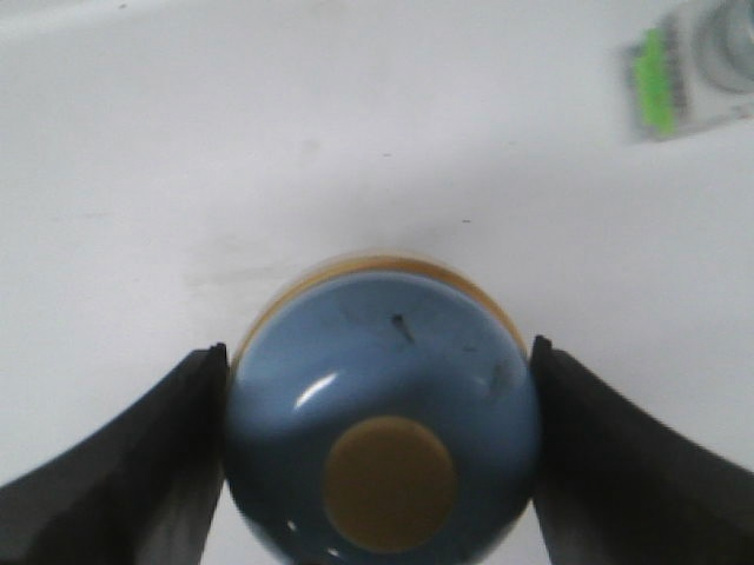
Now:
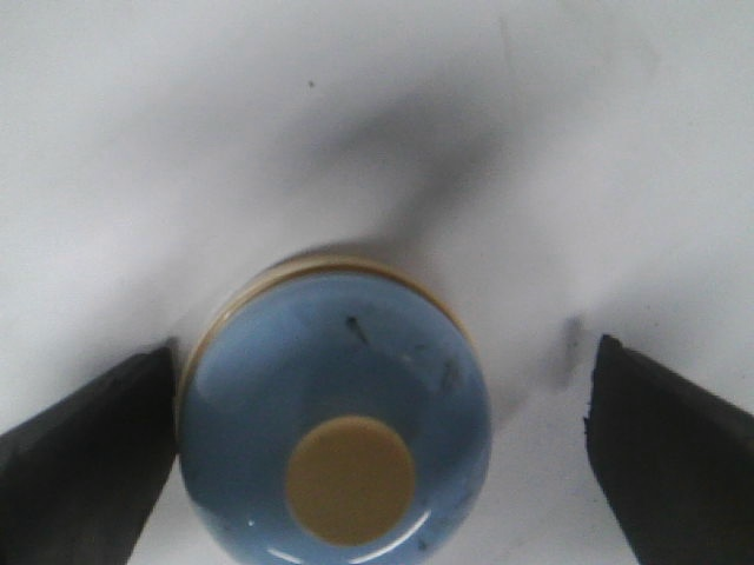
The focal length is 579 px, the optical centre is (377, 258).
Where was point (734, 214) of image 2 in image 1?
out of view
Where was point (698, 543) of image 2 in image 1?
on the gripper
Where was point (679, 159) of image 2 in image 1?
out of view
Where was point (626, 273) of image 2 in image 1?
out of view
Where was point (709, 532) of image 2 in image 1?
on the gripper
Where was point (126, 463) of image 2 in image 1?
on the gripper
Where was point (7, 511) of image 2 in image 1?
on the gripper
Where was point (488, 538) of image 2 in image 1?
out of view
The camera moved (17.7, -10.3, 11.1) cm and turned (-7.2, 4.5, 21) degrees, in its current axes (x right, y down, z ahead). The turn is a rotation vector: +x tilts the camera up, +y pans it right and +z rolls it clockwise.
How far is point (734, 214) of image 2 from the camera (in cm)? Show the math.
In image 1: out of view, so can't triangulate
Depth: about 12.3 cm
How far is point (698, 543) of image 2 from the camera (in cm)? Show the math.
In image 1: it moves with the camera, so can't triangulate
Depth: about 8.3 cm
